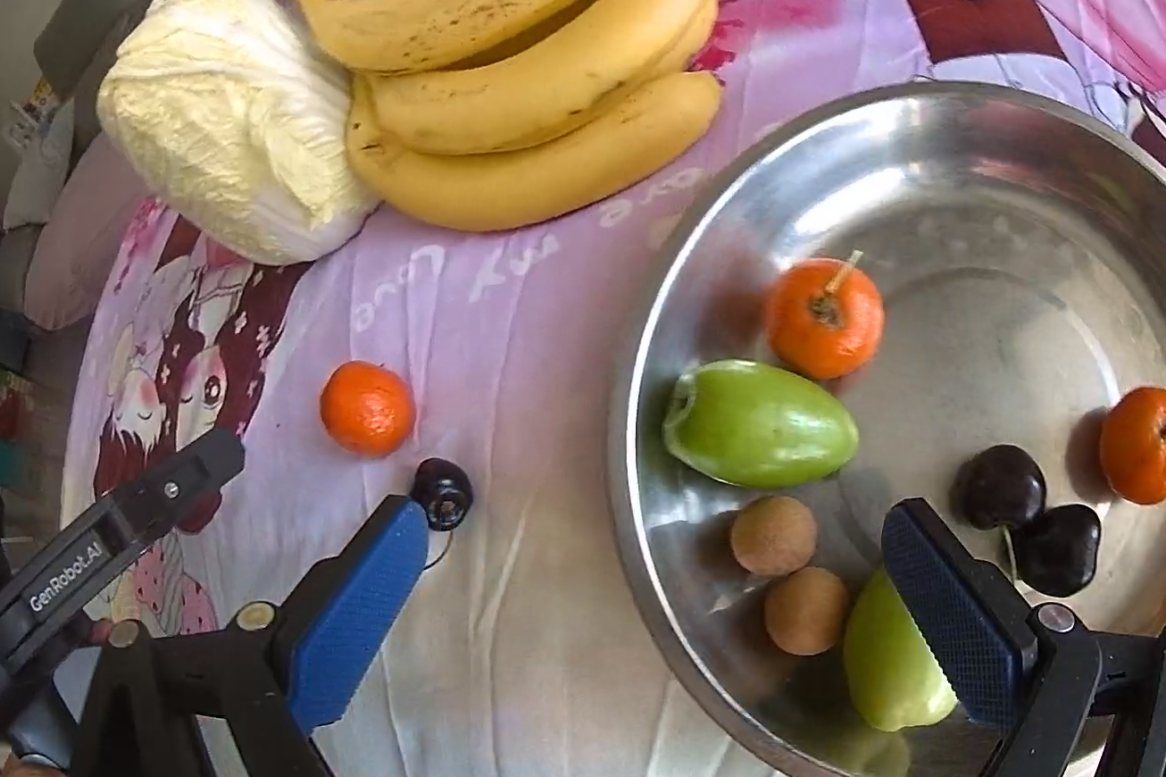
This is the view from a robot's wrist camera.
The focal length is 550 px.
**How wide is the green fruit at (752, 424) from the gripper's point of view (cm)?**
It's about 3.4 centimetres across.

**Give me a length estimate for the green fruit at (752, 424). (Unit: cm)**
I make the green fruit at (752, 424) about 5.5 centimetres.

